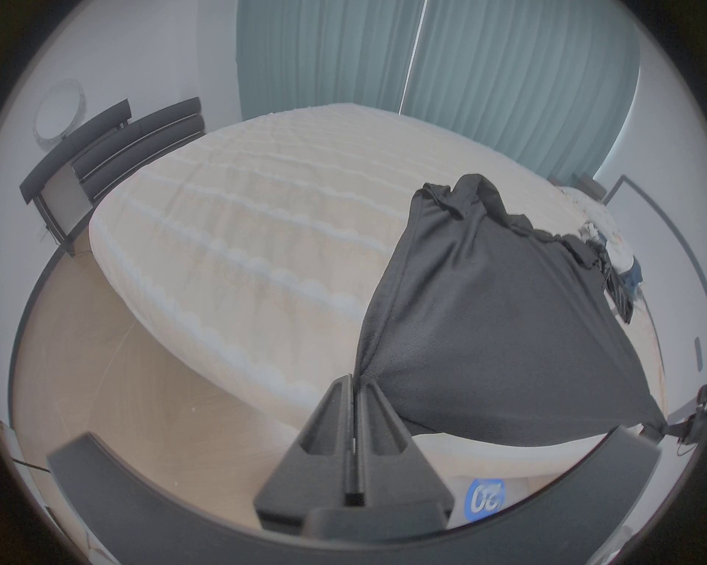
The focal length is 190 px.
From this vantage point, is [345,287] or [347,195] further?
[347,195]

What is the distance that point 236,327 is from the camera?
131 millimetres

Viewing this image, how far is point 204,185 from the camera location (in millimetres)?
232

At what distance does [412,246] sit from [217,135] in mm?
619

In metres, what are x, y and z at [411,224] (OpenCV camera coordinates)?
(0.067, -0.066, 0.208)

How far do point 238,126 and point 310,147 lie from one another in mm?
348

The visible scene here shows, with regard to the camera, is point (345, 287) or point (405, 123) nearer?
point (345, 287)

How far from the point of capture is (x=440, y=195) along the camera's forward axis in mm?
238

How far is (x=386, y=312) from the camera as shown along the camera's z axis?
137mm

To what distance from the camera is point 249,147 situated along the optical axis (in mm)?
329

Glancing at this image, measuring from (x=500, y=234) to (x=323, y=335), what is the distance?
0.918ft

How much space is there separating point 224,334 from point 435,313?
0.540ft

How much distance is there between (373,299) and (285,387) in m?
0.090

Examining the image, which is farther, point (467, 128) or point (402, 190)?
point (467, 128)

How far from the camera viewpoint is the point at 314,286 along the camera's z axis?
0.159 m

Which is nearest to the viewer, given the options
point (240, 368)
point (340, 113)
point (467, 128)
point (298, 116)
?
point (240, 368)

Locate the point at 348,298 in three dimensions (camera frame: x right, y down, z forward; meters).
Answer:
(-0.003, 0.013, 0.156)

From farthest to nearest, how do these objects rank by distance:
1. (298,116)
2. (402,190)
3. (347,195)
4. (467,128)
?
1. (467,128)
2. (298,116)
3. (402,190)
4. (347,195)

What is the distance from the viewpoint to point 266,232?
189 millimetres

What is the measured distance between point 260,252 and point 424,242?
164 millimetres

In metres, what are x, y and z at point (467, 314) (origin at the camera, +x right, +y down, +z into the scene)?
(0.096, 0.027, 0.145)

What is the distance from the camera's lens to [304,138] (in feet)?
1.233

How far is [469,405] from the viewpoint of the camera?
10.7 centimetres
